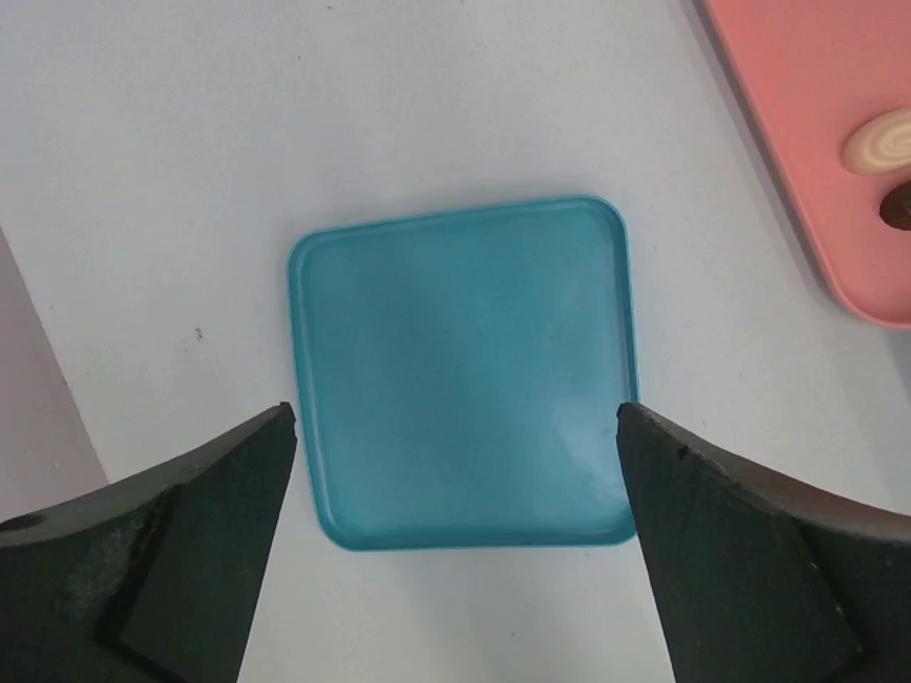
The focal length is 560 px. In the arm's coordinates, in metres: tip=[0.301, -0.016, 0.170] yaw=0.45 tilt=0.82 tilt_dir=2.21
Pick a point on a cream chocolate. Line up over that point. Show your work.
Cream chocolate: pixel (883, 143)
Where the gripper would land: (514, 355)
Offset right in the image ≈ 0.169 m
Offset up in the image ≈ 0.101 m
Image right, in the arm's axes = (cos(yaw), sin(yaw)) = (cos(0.45), sin(0.45)) = (0.900, 0.435)
Image up, in the arm's axes = (-sin(yaw), cos(yaw)) = (-0.435, 0.900)
Move = offset right × image right + offset up × image up = 0.169 × (0.900, 0.435) + 0.101 × (-0.435, 0.900) = (0.108, 0.164) m
Goal = tip + move = (0.301, -0.016) + (0.108, 0.164) = (0.409, 0.148) m
Distance to move = √(0.108² + 0.164²) = 0.196 m
Lined up before moving (within 0.02 m)? 0.196 ≥ 0.02, so no
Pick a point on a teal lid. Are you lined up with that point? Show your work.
Teal lid: pixel (463, 373)
Where the gripper would land: (514, 355)
Offset right in the image ≈ -0.028 m
Offset up in the image ≈ -0.010 m
Image right, in the arm's axes = (cos(yaw), sin(yaw)) = (cos(0.45), sin(0.45)) = (0.900, 0.435)
Image up, in the arm's axes = (-sin(yaw), cos(yaw)) = (-0.435, 0.900)
Move = offset right × image right + offset up × image up = -0.028 × (0.900, 0.435) + (-0.010) × (-0.435, 0.900) = (-0.021, -0.021) m
Goal = tip + move = (0.301, -0.016) + (-0.021, -0.021) = (0.280, -0.037) m
Distance to move = √((-0.021)² + (-0.021)²) = 0.030 m
Lined up (within 0.02 m)? 0.030 ≥ 0.02, so no
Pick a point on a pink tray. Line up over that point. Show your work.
Pink tray: pixel (826, 157)
Where the gripper would land: (514, 355)
Offset right in the image ≈ 0.151 m
Offset up in the image ≈ 0.098 m
Image right, in the arm's axes = (cos(yaw), sin(yaw)) = (cos(0.45), sin(0.45)) = (0.900, 0.435)
Image up, in the arm's axes = (-sin(yaw), cos(yaw)) = (-0.435, 0.900)
Move = offset right × image right + offset up × image up = 0.151 × (0.900, 0.435) + 0.098 × (-0.435, 0.900) = (0.093, 0.154) m
Goal = tip + move = (0.301, -0.016) + (0.093, 0.154) = (0.394, 0.138) m
Distance to move = √(0.093² + 0.154²) = 0.180 m
Lined up before moving (within 0.02 m)? 0.180 ≥ 0.02, so no
